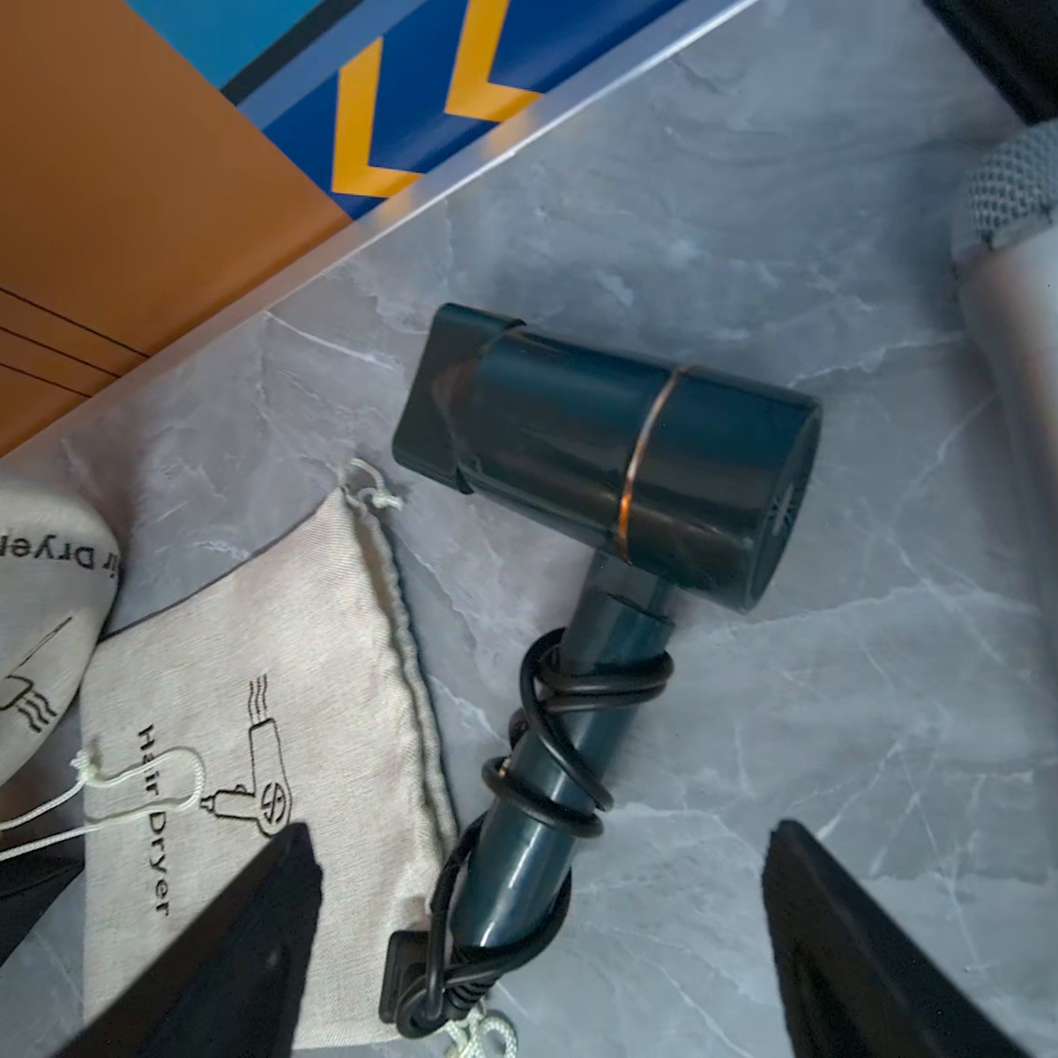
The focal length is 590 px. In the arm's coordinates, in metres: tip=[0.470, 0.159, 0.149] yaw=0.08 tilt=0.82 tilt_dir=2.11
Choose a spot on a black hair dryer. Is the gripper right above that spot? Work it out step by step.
Black hair dryer: pixel (655, 457)
Going straight down, the gripper lands at: (706, 759)
Error right in the picture ≈ 0.003 m
Error up in the picture ≈ 0.085 m
Picture right, in the arm's axes = (cos(yaw), sin(yaw)) = (cos(0.08), sin(0.08)) = (0.997, 0.080)
Picture up, in the arm's axes = (-sin(yaw), cos(yaw)) = (-0.080, 0.997)
Move = error right · picture right + error up · picture up = 0.003 · (0.997, 0.080) + 0.085 · (-0.080, 0.997) = (-0.004, 0.085) m
Target = tip + move = (0.470, 0.159) + (-0.004, 0.085) = (0.466, 0.244) m
Length of the move = √((-0.004)² + 0.085²) = 0.085 m
Lined up (within 0.02 m)? 0.085 ≥ 0.02, so no
